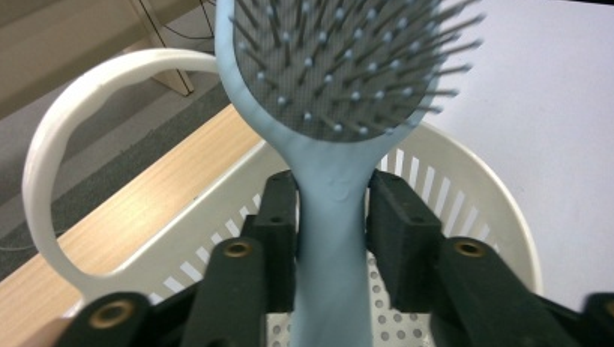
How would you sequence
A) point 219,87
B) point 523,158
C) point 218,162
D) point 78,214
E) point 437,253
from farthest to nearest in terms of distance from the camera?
1. point 219,87
2. point 78,214
3. point 218,162
4. point 523,158
5. point 437,253

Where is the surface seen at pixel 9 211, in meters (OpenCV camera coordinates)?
(-1.185, 0.150, 1.287)

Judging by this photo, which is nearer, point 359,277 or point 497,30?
point 359,277

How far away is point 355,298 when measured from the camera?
0.315 feet

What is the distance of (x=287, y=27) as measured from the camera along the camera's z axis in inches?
3.23

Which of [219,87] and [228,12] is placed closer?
[228,12]

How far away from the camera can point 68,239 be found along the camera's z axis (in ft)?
0.956

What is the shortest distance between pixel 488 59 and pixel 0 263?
60.65 inches

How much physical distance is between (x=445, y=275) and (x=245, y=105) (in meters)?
0.063

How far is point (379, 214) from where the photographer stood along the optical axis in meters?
0.091

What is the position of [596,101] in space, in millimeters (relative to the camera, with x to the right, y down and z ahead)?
(227, -56, 254)

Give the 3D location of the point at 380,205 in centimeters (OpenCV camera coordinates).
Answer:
(2.0, 0.9, 9.1)

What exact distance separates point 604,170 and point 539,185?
0.141 ft

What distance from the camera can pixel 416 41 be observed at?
8.4cm

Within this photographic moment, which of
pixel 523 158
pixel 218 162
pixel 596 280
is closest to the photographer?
pixel 596 280

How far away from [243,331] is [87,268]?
282 mm

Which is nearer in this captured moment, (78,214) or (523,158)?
(523,158)

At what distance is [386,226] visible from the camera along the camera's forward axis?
8.5cm

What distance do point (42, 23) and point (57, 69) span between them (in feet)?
0.527

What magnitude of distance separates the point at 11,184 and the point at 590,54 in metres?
1.893

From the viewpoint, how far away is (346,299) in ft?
0.313

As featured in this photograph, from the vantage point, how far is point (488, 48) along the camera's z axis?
320 mm

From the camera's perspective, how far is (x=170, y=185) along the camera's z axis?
31.5 cm
